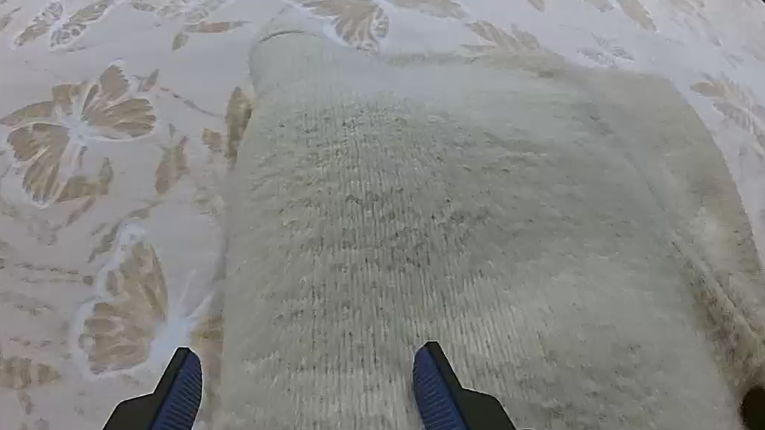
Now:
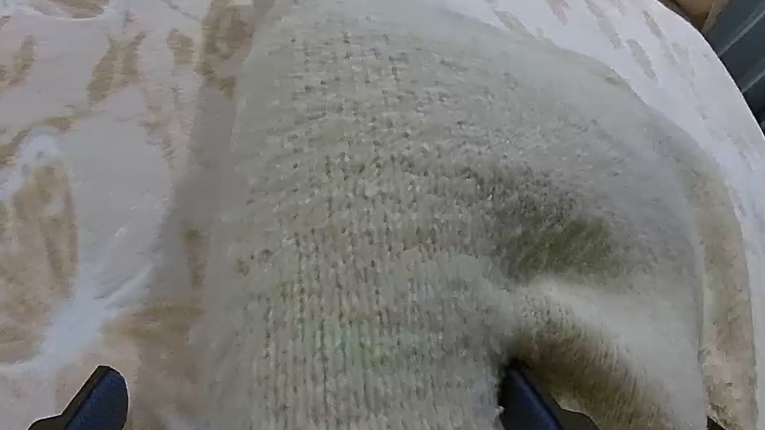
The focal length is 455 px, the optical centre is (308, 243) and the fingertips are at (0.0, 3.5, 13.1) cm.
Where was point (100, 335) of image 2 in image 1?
[187, 339]
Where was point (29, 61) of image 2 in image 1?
[110, 175]
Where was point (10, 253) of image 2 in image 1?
[123, 300]
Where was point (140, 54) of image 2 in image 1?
[185, 153]
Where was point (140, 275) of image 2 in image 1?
[207, 298]
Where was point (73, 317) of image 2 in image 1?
[169, 331]
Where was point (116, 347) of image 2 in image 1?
[197, 344]
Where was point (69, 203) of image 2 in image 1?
[157, 263]
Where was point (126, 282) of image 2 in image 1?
[199, 304]
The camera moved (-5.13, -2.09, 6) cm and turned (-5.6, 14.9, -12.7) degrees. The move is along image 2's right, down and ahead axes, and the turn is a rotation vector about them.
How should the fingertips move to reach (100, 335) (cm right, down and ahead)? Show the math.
In image 1: (187, 339)
Lens distortion: large, but it has little effect on this depth
With the camera's turn undone = (187, 339) rotated by (5.6, -14.9, 12.7) degrees = (35, 256)
Shift in y = 256 - 335 = -79 px
Pixels from centre = 256 - 243 = 13 px
Depth = (focal length × move down - pixels from centre × move ahead) / shift = (455 × (-2.09) - 13 × 6) / (-79) = (-950.95 - 78) / (-79) = -1028.95 / (-79) = 13.0 cm
Right of the camera ≈ -6.5 cm
Down from the camera ≈ 2.9 cm
From the fingertips = (right, down, depth) - fingertips = (-6.5, 2.9, 13.0) - (0.0, 3.5, 13.1) = (-6.5, -0.6, -0.1) cm
Would closing now pinch that exact spot? no
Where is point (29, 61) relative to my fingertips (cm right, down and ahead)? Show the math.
In image 1: (110, 175)
Lens distortion: too large to triangulate
Estimated depth ≈ 15.5 cm
Right of the camera ≈ -11.8 cm
Down from the camera ≈ -7.8 cm
From the fingertips = (right, down, depth) - fingertips = (-11.8, -7.8, 15.5) - (0.0, 3.5, 13.1) = (-11.8, -11.3, 2.4) cm
Would closing now pinch that exact spot? no
